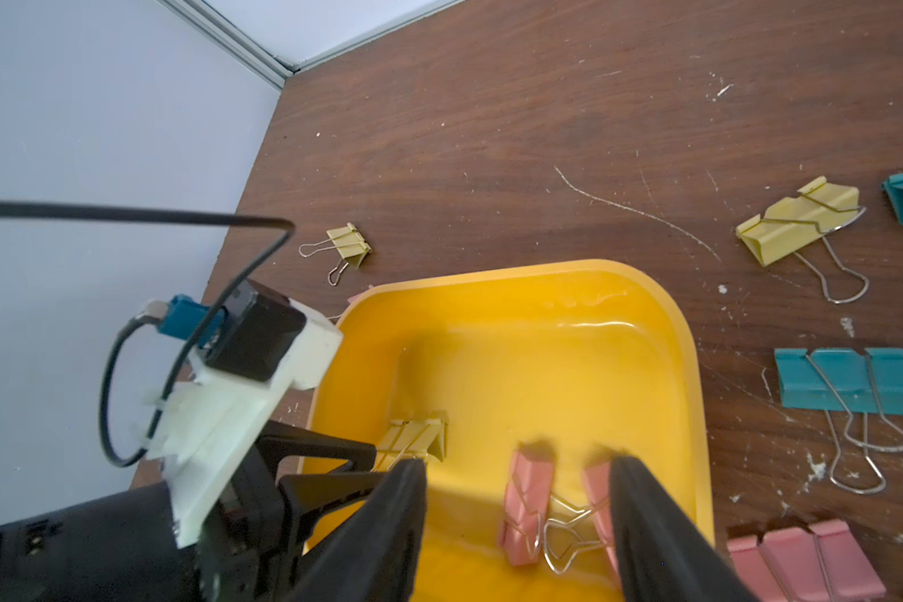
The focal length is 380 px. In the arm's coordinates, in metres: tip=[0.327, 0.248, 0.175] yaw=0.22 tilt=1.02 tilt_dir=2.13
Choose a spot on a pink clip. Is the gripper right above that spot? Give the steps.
Pink clip: pixel (853, 579)
Going straight down, the gripper lands at: (630, 477)
Offset right in the image ≈ 0.086 m
Offset up in the image ≈ -0.033 m
Image right, in the arm's axes = (cos(yaw), sin(yaw)) = (cos(0.22), sin(0.22)) = (0.976, 0.218)
Image up, in the arm's axes = (-sin(yaw), cos(yaw)) = (-0.218, 0.976)
Move = offset right × image right + offset up × image up = 0.086 × (0.976, 0.218) + (-0.033) × (-0.218, 0.976) = (0.091, -0.013) m
New position = tip + move = (0.327, 0.248) + (0.091, -0.013) = (0.418, 0.235) m
Length of the move = √(0.091² + (-0.013)²) = 0.092 m
Lined up (within 0.02 m)? 0.092 ≥ 0.02, so no
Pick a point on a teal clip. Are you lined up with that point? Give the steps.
Teal clip: pixel (902, 392)
Going straight down, the gripper lands at: (630, 477)
Offset right in the image ≈ 0.122 m
Offset up in the image ≈ 0.032 m
Image right, in the arm's axes = (cos(yaw), sin(yaw)) = (cos(0.22), sin(0.22)) = (0.976, 0.218)
Image up, in the arm's axes = (-sin(yaw), cos(yaw)) = (-0.218, 0.976)
Move = offset right × image right + offset up × image up = 0.122 × (0.976, 0.218) + 0.032 × (-0.218, 0.976) = (0.112, 0.058) m
New position = tip + move = (0.327, 0.248) + (0.112, 0.058) = (0.439, 0.306) m
Length of the move = √(0.112² + 0.058²) = 0.126 m
Lined up (within 0.02 m)? 0.126 ≥ 0.02, so no
